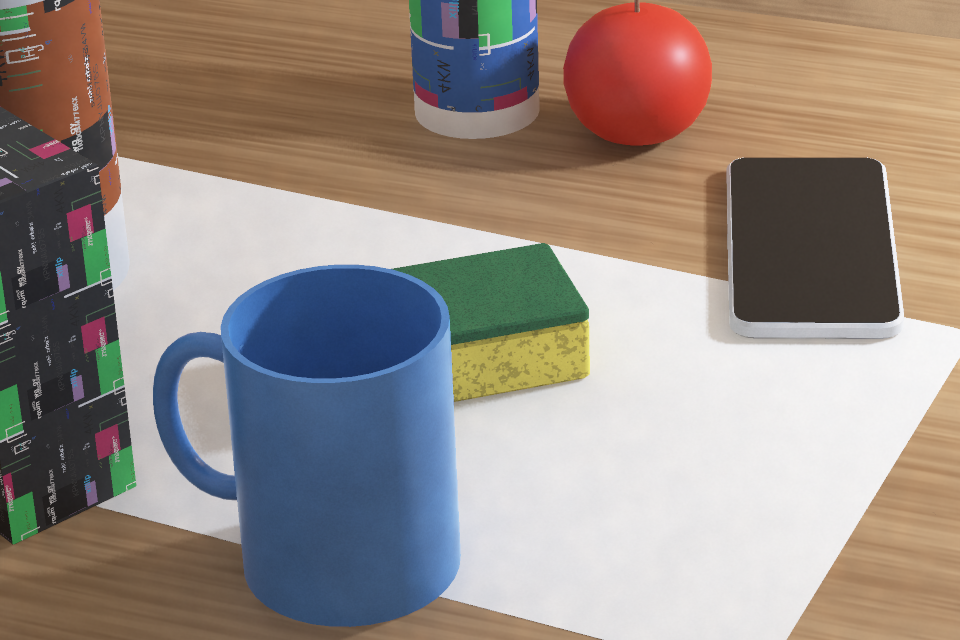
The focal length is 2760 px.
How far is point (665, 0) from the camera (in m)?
1.612
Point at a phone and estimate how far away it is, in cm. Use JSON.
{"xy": [811, 249], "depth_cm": 128.3}
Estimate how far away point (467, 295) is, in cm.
120.4
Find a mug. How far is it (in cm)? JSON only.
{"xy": [335, 446], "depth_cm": 102.0}
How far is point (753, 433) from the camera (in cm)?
116.8
